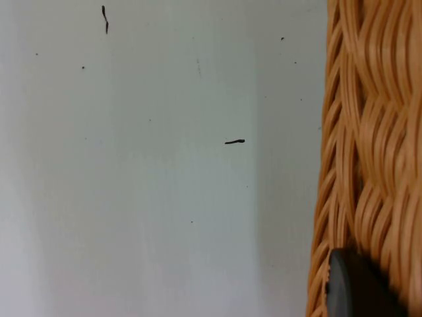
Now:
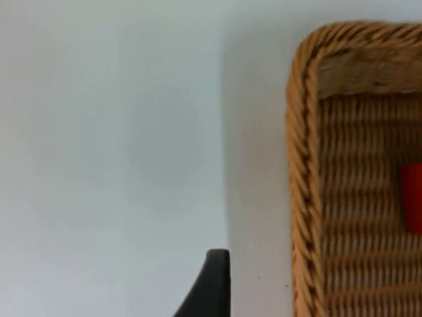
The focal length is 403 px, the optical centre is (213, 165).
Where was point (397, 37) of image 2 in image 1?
out of view
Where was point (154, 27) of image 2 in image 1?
out of view
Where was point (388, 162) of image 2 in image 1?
out of view
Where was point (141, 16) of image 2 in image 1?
out of view
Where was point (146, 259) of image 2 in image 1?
out of view
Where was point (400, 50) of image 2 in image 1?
out of view
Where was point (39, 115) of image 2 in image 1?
out of view
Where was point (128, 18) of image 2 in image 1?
out of view
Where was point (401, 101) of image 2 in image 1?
out of view
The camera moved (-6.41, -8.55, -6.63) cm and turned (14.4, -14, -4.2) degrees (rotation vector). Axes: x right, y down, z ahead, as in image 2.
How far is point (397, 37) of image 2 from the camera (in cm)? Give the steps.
Same point in image 1: out of view, so can't triangulate
Depth ~ 24.1 cm
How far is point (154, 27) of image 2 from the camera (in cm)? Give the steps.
Same point in image 1: out of view, so can't triangulate
Depth ~ 27.7 cm
